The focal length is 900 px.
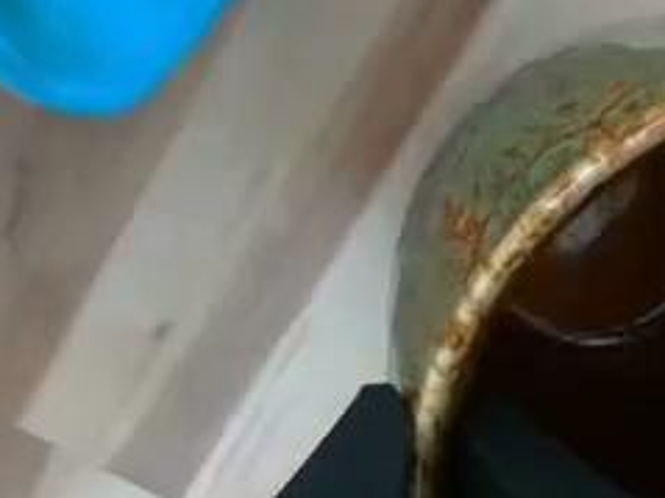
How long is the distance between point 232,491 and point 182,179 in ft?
0.267

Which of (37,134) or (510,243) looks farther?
(37,134)

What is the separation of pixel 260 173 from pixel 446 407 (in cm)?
12.0

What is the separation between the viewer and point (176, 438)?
225mm

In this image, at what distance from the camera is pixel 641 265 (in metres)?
0.201

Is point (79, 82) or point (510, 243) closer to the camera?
point (510, 243)

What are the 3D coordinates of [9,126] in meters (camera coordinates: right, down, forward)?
(-0.071, -0.027, 0.202)

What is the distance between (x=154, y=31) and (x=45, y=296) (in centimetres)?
7.6

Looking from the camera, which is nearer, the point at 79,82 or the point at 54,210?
the point at 79,82

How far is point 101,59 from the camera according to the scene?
172mm

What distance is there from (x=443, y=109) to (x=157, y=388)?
0.096 meters

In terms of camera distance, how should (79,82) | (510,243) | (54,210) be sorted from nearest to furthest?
(510,243), (79,82), (54,210)

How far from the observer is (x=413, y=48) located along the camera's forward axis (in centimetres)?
19.6

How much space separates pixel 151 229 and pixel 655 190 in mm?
113

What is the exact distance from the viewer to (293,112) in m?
0.200

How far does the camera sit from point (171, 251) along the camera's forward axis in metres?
0.210

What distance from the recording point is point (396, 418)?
0.093m

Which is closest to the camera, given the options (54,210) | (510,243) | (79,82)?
(510,243)

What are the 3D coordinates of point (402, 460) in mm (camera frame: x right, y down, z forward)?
(6, 20, 83)

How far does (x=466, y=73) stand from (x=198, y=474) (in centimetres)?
11.8

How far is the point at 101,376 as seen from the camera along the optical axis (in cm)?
22.0

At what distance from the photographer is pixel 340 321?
0.215m

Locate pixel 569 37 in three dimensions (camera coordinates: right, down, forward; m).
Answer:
(0.051, -0.046, 0.195)
